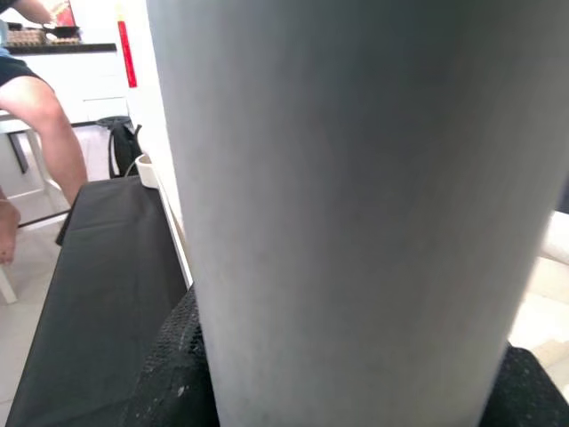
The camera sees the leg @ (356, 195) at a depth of 4.5 centimeters.
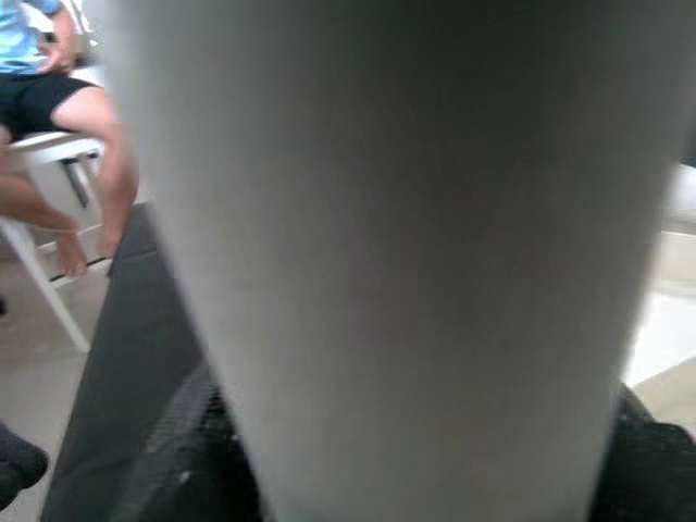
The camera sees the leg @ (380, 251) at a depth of 4.5 centimeters.
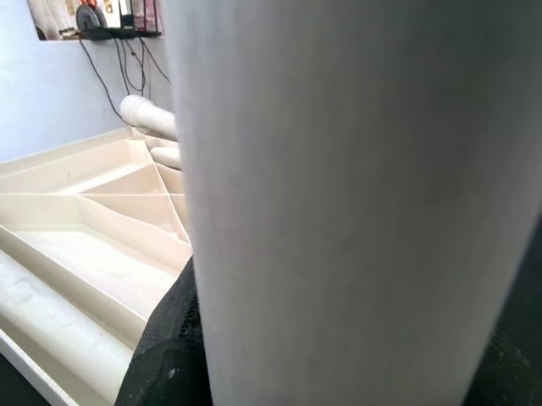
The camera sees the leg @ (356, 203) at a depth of 4.6 centimeters.
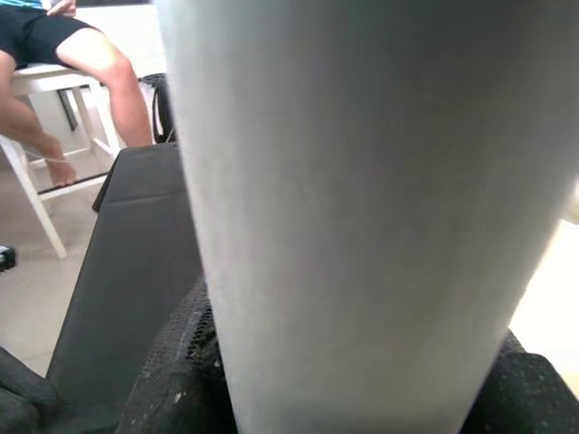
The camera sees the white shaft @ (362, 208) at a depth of 4.4 centimeters.
